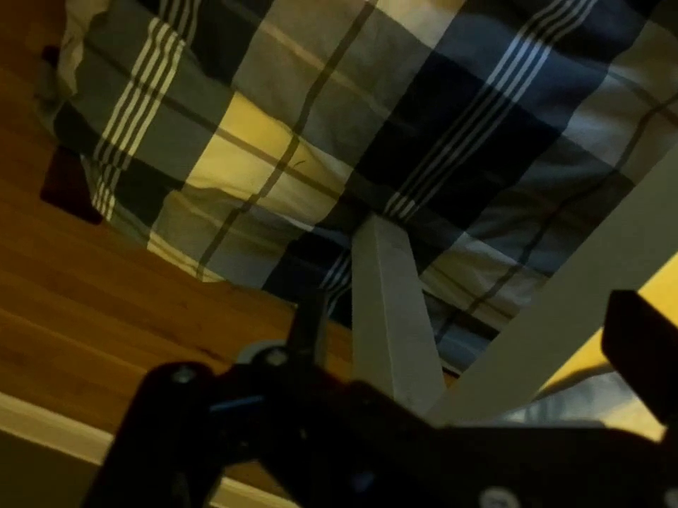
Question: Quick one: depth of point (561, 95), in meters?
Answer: Around 0.507 m.

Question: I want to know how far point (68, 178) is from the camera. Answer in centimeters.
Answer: Around 72.8 cm.

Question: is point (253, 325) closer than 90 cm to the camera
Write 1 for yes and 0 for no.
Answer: 0

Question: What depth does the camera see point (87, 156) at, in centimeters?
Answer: Around 62.0 cm.

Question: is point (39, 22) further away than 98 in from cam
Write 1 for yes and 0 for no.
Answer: 0

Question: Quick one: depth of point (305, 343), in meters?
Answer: Around 0.127 m.

